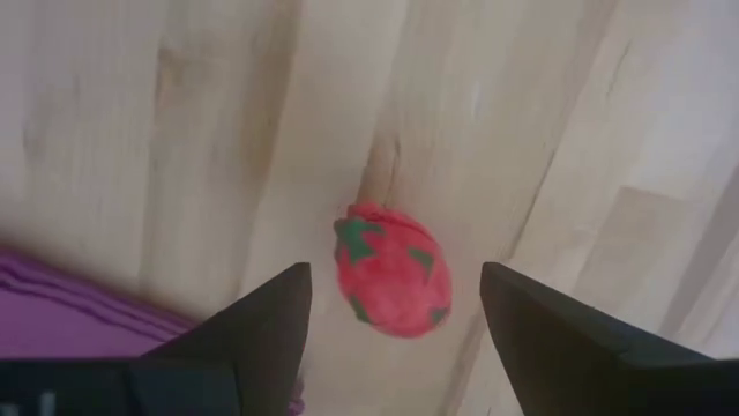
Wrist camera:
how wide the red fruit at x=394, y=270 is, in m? 0.045 meters
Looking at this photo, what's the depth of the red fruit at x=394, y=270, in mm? 149 millimeters
